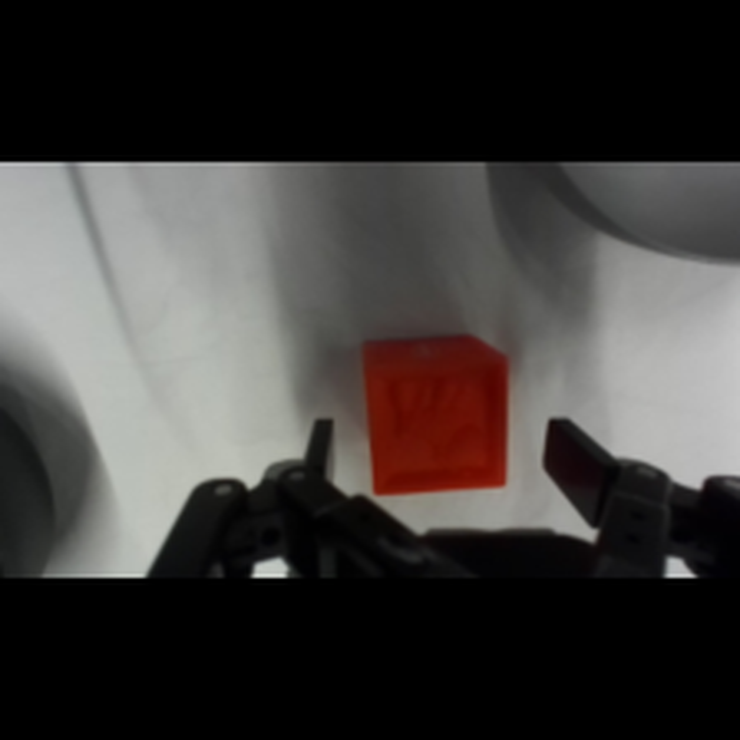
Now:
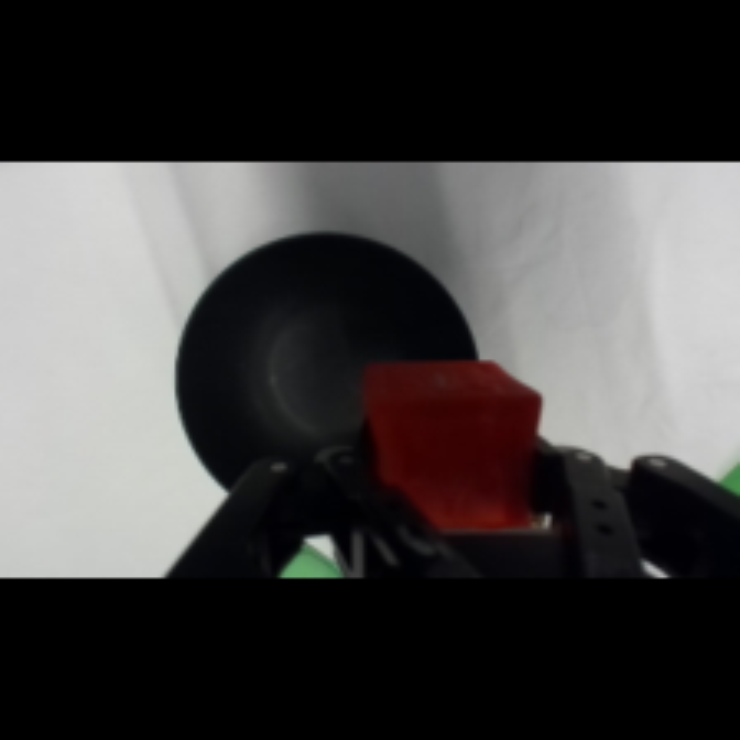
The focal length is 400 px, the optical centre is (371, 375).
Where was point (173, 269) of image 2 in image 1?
out of view
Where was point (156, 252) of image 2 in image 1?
out of view
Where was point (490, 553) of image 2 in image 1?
on the gripper
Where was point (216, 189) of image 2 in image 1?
out of view
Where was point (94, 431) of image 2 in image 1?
out of view
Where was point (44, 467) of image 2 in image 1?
out of view
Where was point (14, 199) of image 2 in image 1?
out of view
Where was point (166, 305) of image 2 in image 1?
out of view
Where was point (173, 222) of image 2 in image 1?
out of view
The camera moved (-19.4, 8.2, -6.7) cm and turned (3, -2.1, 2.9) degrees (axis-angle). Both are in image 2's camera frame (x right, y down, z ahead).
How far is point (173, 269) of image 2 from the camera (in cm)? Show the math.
Same point in image 1: out of view, so can't triangulate
Depth: about 28.1 cm
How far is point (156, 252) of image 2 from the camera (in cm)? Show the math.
Same point in image 1: out of view, so can't triangulate
Depth: about 27.9 cm
